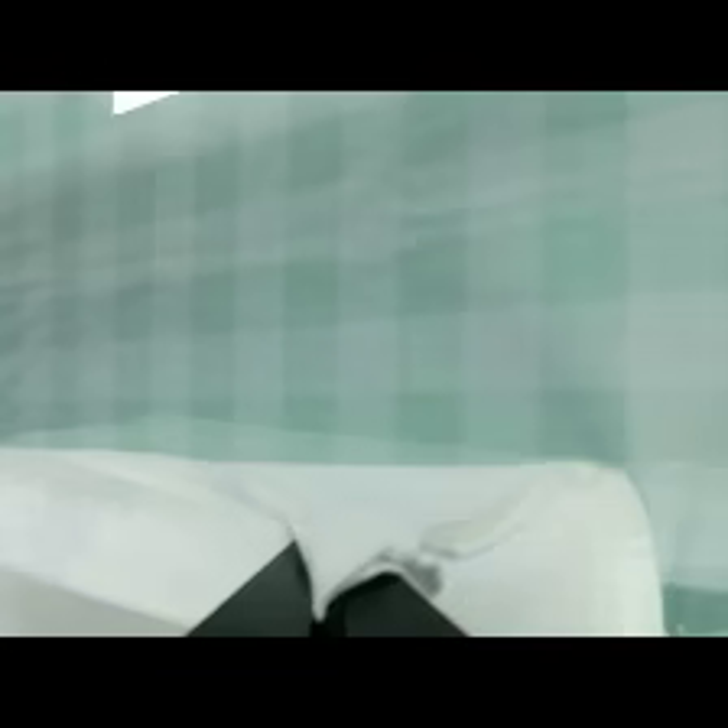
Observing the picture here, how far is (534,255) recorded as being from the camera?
1.183 ft

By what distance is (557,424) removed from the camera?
0.35m

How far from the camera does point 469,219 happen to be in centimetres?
38.2

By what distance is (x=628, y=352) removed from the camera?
0.33 m

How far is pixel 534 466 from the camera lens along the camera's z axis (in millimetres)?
353

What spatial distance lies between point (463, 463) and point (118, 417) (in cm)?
26.9

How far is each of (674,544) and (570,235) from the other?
0.15m

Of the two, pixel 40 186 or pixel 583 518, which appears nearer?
pixel 583 518

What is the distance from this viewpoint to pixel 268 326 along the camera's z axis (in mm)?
455

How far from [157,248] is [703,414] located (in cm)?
35.7

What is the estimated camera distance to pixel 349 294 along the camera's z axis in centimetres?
42.1

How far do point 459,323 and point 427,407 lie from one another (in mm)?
46

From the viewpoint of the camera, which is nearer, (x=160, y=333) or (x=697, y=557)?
(x=697, y=557)

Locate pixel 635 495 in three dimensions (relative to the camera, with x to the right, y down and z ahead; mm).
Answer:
(140, 40, 327)

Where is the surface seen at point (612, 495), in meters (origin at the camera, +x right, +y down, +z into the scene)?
(0.132, 0.041, 0.332)

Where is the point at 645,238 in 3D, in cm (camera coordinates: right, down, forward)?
(14.6, -7.4, 33.3)

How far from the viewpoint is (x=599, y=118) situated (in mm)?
351

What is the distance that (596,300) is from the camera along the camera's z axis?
34.2 centimetres

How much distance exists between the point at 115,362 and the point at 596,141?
345 millimetres

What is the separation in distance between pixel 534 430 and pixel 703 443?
0.07 m

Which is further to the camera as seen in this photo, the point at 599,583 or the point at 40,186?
the point at 40,186
